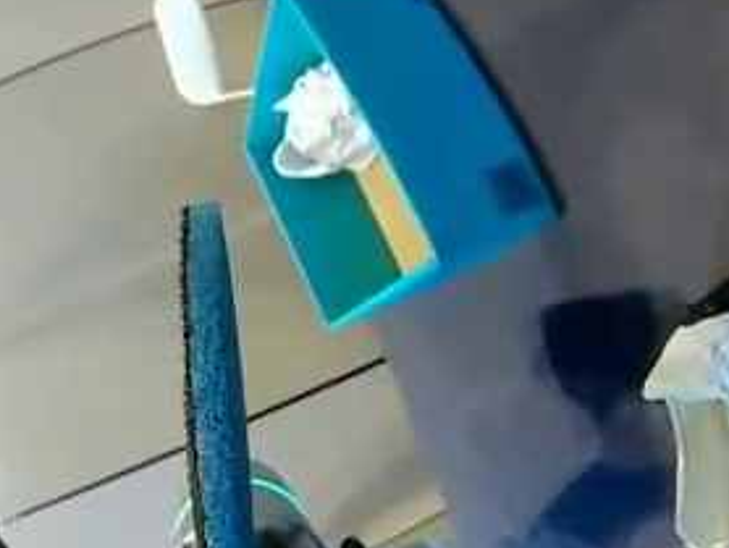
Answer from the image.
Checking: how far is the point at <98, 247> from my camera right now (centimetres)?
I'd say 172 cm.
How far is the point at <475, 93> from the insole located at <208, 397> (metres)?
approx 0.46 m
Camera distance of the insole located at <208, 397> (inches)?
Estimated at 3 in.
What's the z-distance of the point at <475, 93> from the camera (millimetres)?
Approximately 482 mm.
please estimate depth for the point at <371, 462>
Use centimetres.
Somewhere near 185 cm.
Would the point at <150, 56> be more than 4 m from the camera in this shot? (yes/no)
no
